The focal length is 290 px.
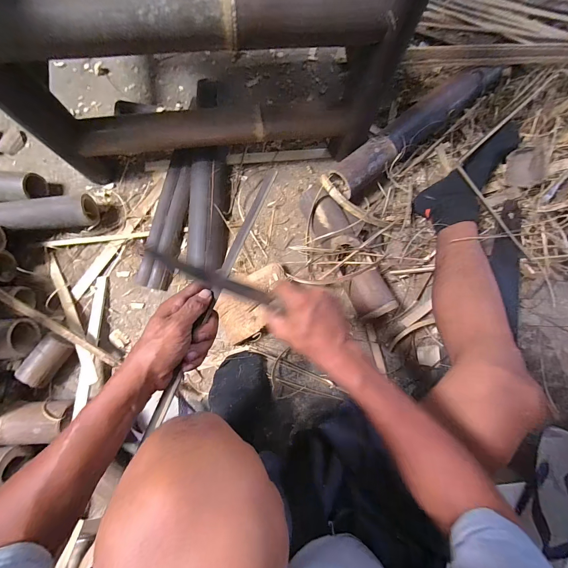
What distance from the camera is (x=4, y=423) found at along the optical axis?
1.660ft

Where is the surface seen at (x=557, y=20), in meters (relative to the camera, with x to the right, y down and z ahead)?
(0.651, -0.627, 0.682)

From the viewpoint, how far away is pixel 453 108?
63.4 cm

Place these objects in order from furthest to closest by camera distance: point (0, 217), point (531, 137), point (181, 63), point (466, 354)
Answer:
point (181, 63) > point (531, 137) > point (0, 217) > point (466, 354)

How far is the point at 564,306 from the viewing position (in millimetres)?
620

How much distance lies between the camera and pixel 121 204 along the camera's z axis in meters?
0.644

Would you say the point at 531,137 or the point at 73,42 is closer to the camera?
the point at 73,42

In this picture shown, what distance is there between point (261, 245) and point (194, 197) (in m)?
0.179

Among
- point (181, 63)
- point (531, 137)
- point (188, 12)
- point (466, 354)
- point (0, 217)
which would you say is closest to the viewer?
point (188, 12)

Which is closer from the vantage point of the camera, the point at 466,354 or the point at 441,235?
the point at 466,354

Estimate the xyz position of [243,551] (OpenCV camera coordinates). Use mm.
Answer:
(-21, 135, 145)

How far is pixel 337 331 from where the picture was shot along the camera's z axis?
0.362 metres

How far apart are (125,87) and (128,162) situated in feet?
0.668

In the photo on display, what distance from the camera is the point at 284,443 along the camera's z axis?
573mm

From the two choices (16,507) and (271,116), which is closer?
(16,507)

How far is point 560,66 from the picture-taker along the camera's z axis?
0.628m

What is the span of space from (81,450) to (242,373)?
1.037ft

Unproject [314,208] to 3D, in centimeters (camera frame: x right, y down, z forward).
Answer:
(6.4, -16.1, 61.0)

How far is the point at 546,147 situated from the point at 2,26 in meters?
0.925

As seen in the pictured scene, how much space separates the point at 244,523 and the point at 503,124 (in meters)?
0.743

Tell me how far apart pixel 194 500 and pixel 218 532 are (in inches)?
0.76

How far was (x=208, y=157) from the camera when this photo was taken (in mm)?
649

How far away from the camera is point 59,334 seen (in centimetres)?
53.8
